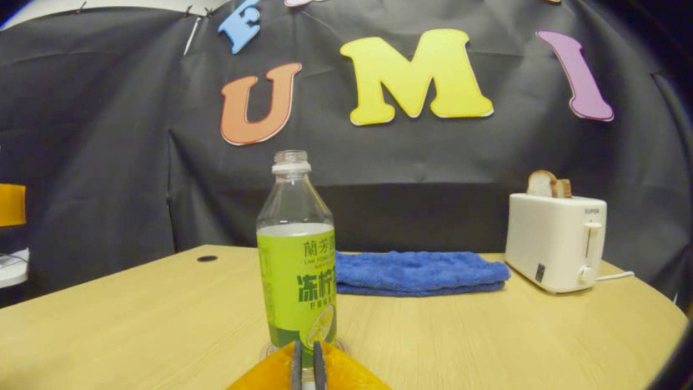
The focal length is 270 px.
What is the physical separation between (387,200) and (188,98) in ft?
2.812

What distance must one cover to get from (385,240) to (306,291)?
0.472 meters

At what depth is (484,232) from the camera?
55.2cm

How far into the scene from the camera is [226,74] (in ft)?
2.750

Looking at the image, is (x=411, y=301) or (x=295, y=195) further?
(x=411, y=301)

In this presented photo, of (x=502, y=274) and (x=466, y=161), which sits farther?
(x=466, y=161)

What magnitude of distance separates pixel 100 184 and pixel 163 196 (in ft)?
0.821

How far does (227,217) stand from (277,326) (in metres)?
0.686

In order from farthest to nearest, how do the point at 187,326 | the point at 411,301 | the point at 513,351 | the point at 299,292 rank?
the point at 411,301 → the point at 187,326 → the point at 513,351 → the point at 299,292

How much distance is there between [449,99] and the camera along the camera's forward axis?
57.5 cm

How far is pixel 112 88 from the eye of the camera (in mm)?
663

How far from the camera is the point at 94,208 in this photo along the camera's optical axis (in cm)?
59.4

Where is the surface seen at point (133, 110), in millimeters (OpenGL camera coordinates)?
(-775, 403, -728)

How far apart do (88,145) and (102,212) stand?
11.66 inches

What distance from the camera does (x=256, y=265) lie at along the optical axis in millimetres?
555

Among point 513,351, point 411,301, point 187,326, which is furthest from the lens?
point 411,301

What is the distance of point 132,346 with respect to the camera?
18.8 centimetres

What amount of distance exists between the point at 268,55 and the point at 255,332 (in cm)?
91.7

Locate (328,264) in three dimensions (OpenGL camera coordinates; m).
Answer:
(-0.012, -0.055, -0.183)

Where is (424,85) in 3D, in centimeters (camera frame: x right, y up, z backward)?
(19.8, 31.1, -60.0)

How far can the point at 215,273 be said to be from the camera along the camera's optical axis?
1.609ft

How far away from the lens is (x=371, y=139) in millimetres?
639

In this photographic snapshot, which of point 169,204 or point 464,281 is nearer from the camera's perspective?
point 464,281
